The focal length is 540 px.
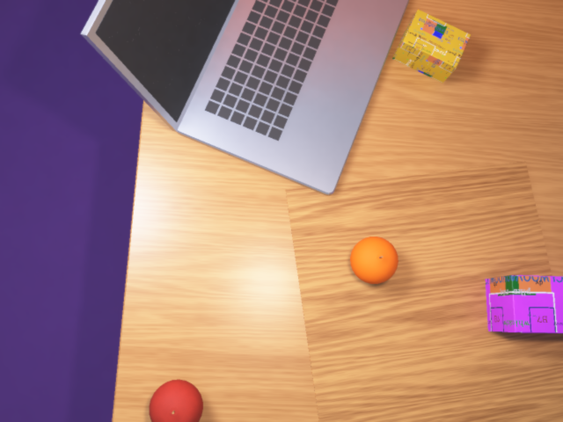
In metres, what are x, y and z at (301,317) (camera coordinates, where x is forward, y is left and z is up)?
(0.723, -0.026, -0.143)

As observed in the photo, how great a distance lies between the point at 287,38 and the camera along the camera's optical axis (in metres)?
0.79

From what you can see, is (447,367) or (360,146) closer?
(447,367)

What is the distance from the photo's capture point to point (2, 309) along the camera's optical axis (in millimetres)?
1485

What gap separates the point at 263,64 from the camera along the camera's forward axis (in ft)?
2.54

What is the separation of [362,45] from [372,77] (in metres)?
0.05

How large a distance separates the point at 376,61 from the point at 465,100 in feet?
0.48

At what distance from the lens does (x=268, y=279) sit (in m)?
0.73

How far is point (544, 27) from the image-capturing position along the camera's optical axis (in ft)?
2.77

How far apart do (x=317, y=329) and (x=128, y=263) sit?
26.4 cm

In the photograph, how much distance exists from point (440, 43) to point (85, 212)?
1143 millimetres

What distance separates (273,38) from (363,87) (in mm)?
149

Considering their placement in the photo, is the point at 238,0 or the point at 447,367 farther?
the point at 238,0

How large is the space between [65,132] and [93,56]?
0.25 meters

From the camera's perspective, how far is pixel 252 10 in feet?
2.59

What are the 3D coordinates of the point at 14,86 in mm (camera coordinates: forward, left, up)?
(1610, 794, 370)

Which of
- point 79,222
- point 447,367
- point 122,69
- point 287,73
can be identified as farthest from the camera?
point 79,222

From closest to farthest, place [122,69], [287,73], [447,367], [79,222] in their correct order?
[122,69], [447,367], [287,73], [79,222]

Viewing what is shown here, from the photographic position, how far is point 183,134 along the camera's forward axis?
2.446ft

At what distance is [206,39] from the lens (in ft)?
2.43

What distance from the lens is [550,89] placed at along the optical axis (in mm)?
825

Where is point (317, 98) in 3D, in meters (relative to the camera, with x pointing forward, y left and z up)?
(0.772, -0.051, 0.161)

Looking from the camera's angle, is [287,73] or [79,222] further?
[79,222]
